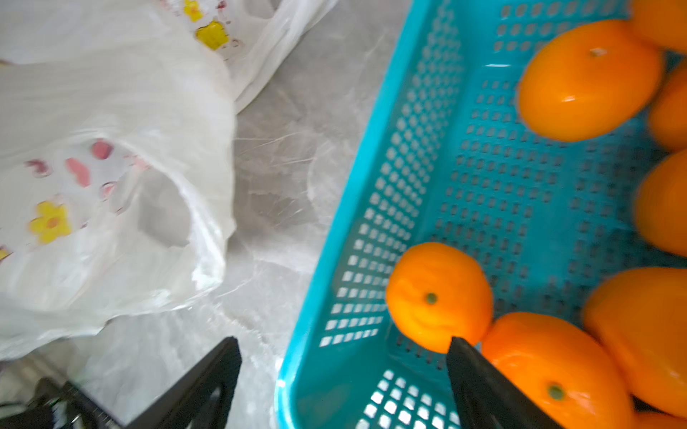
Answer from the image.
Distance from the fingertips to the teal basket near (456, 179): 0.187 m.
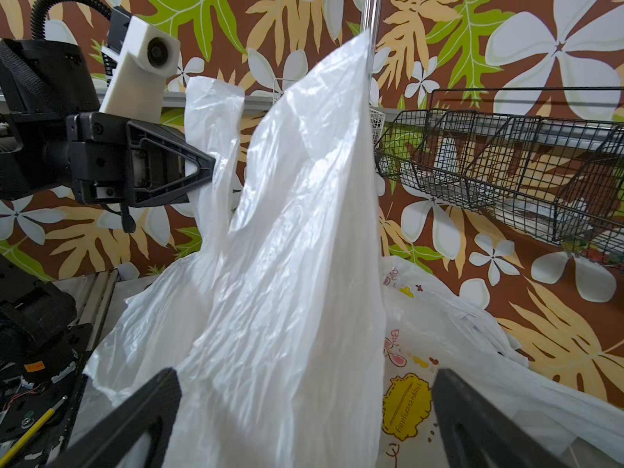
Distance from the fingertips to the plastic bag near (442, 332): 0.380 m.
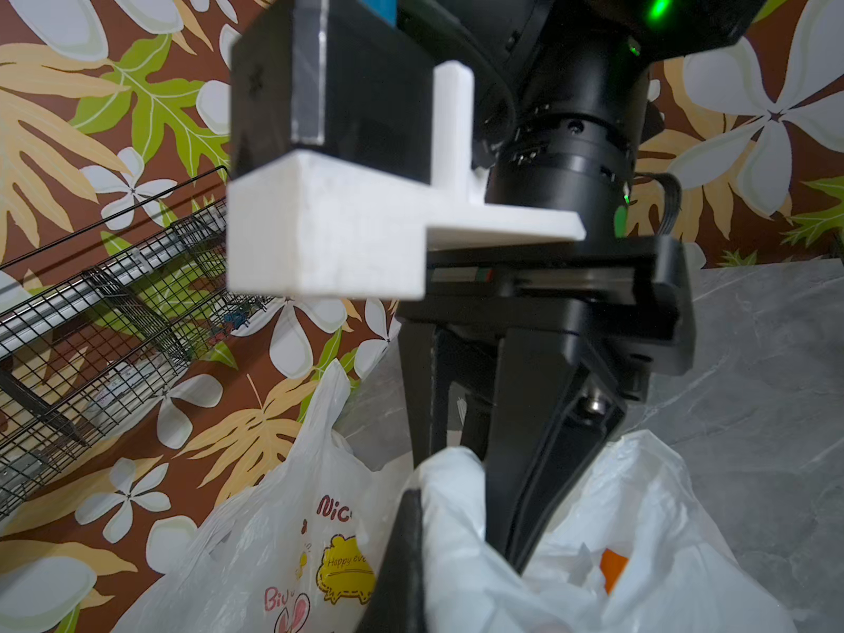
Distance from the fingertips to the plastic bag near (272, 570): 0.365 m.
